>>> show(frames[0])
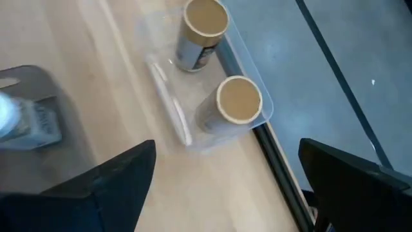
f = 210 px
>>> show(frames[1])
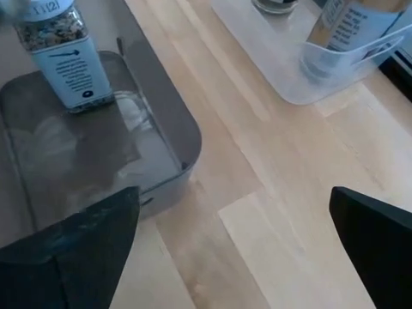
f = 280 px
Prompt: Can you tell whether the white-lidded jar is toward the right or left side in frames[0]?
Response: left

